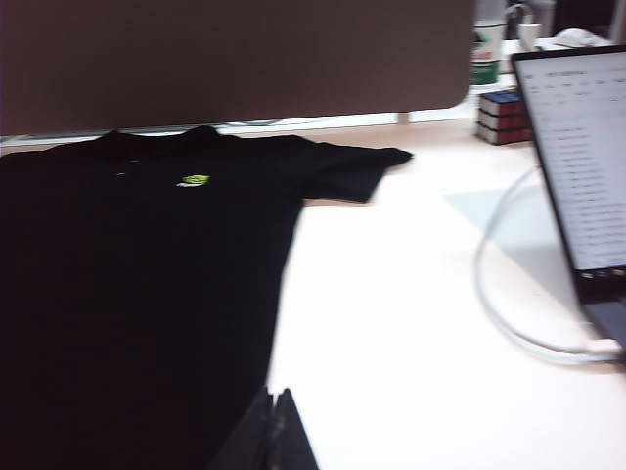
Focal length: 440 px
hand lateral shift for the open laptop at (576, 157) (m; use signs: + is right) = +0.19
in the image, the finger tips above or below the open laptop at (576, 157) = below
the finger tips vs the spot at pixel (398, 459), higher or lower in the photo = higher
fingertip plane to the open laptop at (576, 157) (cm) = 25
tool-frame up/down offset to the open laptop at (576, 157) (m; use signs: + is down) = +0.04
